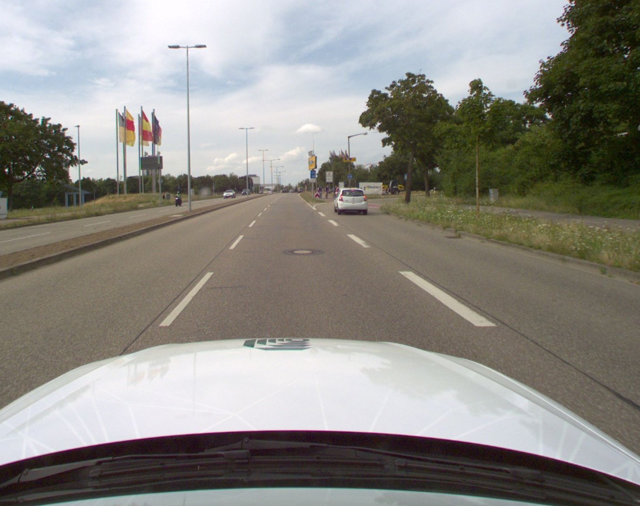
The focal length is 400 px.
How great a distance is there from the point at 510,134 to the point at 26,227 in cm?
5846

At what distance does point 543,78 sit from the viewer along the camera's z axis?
16.2 metres

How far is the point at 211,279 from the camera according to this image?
269 inches

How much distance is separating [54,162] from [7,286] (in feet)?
166

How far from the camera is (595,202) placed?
1824cm

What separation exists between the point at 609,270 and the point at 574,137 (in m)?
12.1

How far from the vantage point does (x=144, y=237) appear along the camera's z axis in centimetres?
1281

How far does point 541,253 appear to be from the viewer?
9496 mm

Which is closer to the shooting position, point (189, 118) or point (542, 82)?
point (542, 82)

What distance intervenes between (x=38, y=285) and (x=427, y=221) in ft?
46.1

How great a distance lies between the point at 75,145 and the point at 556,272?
164 feet

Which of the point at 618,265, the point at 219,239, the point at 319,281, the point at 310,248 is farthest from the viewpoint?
the point at 219,239

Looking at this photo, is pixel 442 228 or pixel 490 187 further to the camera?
pixel 490 187

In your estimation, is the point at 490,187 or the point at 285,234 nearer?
the point at 285,234

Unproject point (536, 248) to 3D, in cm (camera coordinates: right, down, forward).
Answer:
(474, -18, 976)

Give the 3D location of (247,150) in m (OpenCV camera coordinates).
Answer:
(-10.85, -14.82, 56.90)

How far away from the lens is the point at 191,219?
818 inches

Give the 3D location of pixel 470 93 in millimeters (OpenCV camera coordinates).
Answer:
(5529, -5849, 15045)

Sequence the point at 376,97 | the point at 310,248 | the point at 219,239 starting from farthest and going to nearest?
the point at 376,97 > the point at 219,239 > the point at 310,248

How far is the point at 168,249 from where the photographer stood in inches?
402

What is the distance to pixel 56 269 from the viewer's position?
7.51m

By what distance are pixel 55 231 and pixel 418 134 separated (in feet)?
75.5

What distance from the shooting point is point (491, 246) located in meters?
10.8
